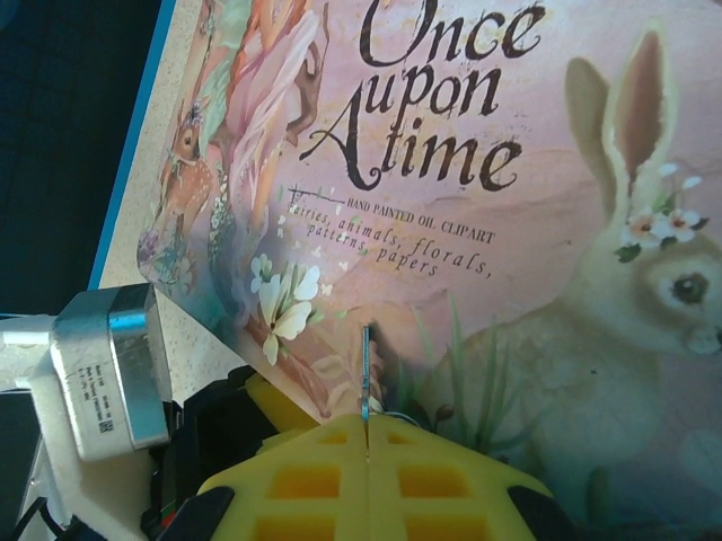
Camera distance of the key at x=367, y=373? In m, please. 0.103 m
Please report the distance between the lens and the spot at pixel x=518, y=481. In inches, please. 2.5 in
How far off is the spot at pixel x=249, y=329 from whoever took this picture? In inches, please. 5.7 in
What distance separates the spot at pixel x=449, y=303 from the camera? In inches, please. 3.7 in
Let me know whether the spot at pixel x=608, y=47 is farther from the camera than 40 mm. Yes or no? yes
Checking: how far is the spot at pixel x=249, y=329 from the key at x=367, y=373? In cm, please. 5.8 cm
